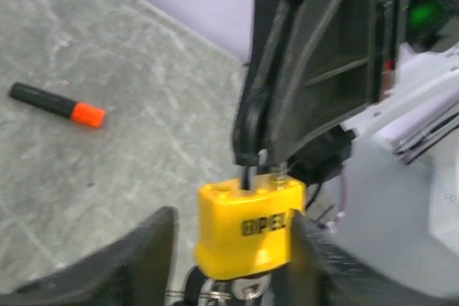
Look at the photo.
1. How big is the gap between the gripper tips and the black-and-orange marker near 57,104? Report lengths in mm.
403
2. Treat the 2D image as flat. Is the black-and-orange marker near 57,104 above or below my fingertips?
above
